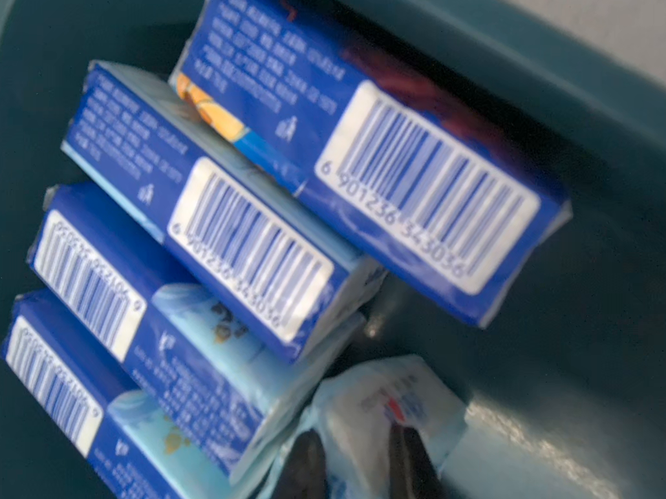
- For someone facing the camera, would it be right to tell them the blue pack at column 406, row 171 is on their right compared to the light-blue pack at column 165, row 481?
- No
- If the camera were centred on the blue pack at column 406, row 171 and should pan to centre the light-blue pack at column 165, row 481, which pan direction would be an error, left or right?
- Right
